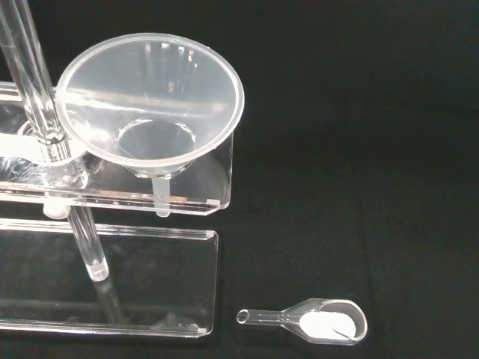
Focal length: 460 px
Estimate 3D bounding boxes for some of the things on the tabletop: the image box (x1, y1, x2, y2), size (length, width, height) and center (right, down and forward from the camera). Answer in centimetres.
- glass weighing scoop: [237, 298, 367, 346], [10.4, 3.2, 1.8], [5.2, 11.6, 37.6] cm

